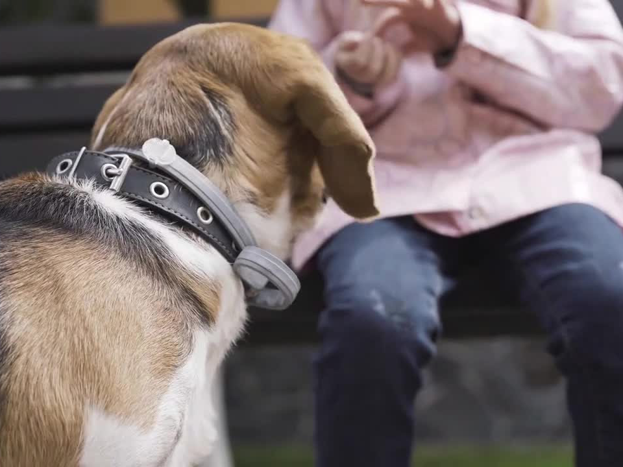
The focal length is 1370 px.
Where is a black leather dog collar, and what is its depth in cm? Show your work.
Pixel: (146, 192)
Opposite edges: (61, 154), (237, 248)
Size in pixels = √((237 − 61)² + (248 − 154)²) = 200 px
Physical size ≈ 12.5 cm
Distance from the camera = focal length × physical size ÷ size in pixels = 1370 × 12.5 ÷ 200 = 85.6 cm
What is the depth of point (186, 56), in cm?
89.4
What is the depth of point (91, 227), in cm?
83.2
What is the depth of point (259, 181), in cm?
88.8
